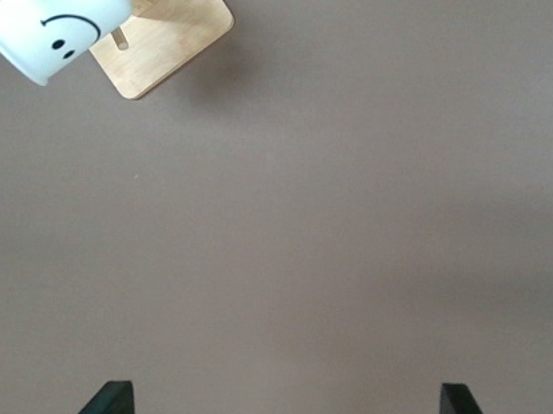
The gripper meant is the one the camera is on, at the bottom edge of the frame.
Cam-frame fingertip up/down to face the cup at (28, 0) = up
jaw tips to the cup at (28, 0) forward along the gripper's pointing direction (cm) = 17.1
the cup at (28, 0) lateral offset from jaws (cm) = 17.1 to the left
